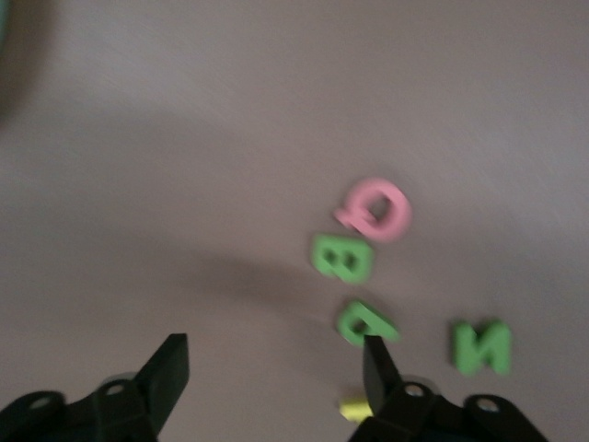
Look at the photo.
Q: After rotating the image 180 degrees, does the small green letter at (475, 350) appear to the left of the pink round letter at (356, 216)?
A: yes
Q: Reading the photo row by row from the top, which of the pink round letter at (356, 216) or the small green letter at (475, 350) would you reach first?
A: the pink round letter
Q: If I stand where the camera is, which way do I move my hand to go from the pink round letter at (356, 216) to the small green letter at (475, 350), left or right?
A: right
